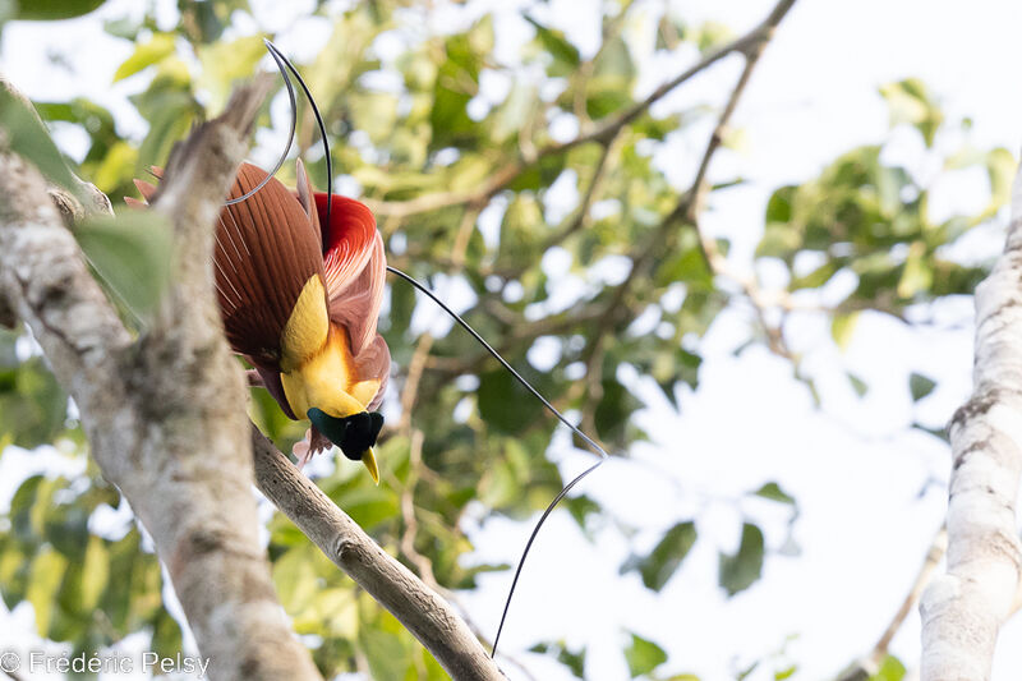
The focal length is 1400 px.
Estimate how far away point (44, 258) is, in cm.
58.9
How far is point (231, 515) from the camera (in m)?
0.56
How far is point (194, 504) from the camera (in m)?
0.56
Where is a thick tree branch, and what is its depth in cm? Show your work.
Location: (372, 566)
Edges: (252, 443), (502, 679)
Size in pixels = √((502 - 252)² + (679 - 443)²) = 344 px
Physical size ≈ 19.9 cm
Distance from the camera = focal length × physical size / size in pixels = 1400 × 19.9 / 344 = 81.0 cm
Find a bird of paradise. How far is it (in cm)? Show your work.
Location: (320, 307)
Edges: (238, 174), (503, 624)
Size in pixels = √((503 - 238)² + (624 - 174)²) = 522 px
Physical size ≈ 31.2 cm
Distance from the camera = focal length × physical size / size in pixels = 1400 × 31.2 / 522 = 83.7 cm
